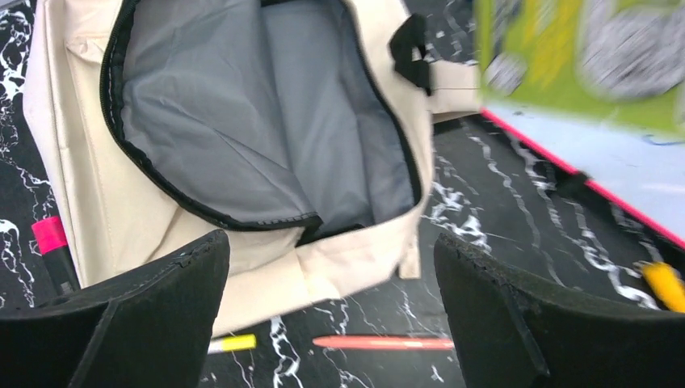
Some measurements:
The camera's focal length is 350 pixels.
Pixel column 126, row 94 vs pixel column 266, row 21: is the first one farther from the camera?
no
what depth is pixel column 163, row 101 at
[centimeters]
roughly 28.5cm
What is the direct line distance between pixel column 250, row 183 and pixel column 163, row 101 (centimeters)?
roughly 9.8cm
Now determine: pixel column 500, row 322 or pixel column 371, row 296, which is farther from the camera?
pixel column 371, row 296
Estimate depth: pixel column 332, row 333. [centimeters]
roughly 34.6cm
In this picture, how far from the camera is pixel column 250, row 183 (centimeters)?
roughly 28.9cm
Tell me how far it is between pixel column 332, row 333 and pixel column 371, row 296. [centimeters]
roughly 5.4cm
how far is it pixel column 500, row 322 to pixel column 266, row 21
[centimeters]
roughly 35.6cm
